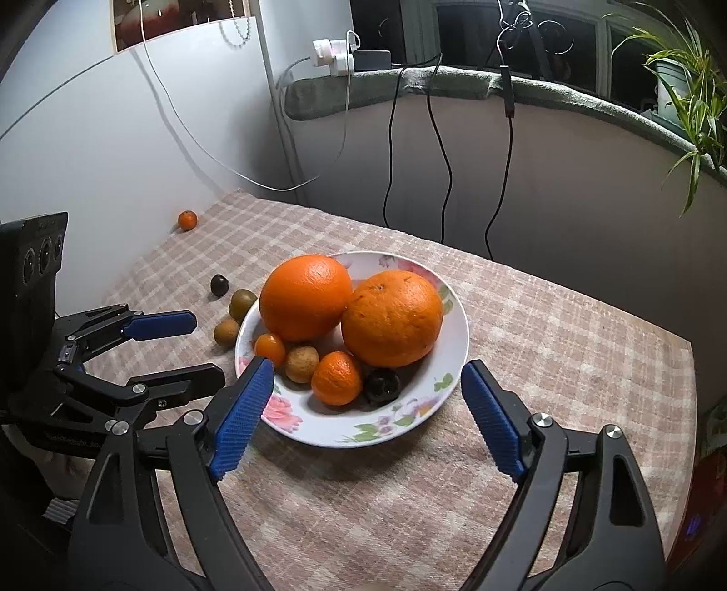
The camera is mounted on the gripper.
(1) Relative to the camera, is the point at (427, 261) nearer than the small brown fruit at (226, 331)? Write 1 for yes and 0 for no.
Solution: 0
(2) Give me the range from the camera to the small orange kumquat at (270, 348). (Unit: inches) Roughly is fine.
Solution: 7in
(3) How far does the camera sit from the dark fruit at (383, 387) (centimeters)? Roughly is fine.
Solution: 17cm
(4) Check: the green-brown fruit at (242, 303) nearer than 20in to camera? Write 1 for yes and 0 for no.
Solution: 1
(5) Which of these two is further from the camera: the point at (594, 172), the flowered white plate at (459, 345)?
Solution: the point at (594, 172)
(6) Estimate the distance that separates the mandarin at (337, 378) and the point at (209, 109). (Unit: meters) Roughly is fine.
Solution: 0.54m
